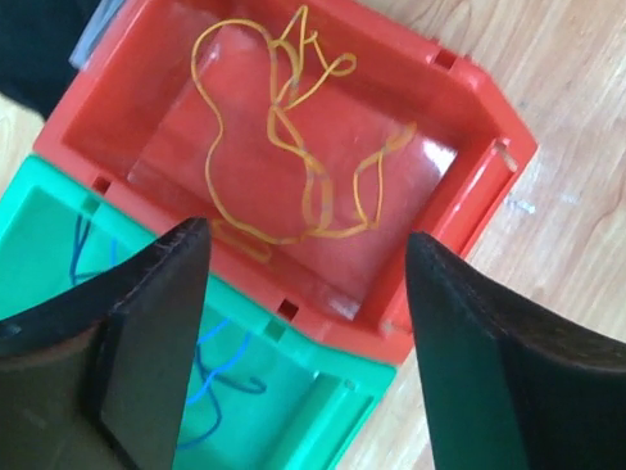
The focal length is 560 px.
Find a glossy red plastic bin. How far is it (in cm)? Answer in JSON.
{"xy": [263, 111], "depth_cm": 29.4}
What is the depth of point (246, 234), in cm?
28.2
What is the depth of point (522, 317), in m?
0.086
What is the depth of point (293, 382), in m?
0.283
